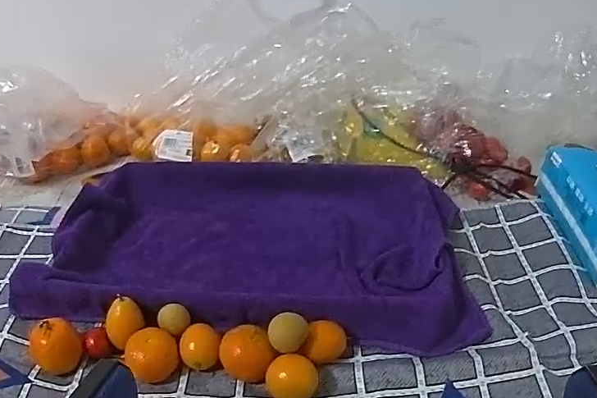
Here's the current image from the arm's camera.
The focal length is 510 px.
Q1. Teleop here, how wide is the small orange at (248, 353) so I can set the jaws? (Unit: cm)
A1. Best guess: 3.8 cm.

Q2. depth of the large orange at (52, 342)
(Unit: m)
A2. Roughly 0.318 m.

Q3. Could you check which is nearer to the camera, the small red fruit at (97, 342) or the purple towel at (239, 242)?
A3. Going with the small red fruit.

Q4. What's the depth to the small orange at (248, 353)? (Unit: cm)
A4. Roughly 33.3 cm.

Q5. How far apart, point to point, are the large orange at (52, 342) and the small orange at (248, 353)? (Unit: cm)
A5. My estimate is 15.0 cm.

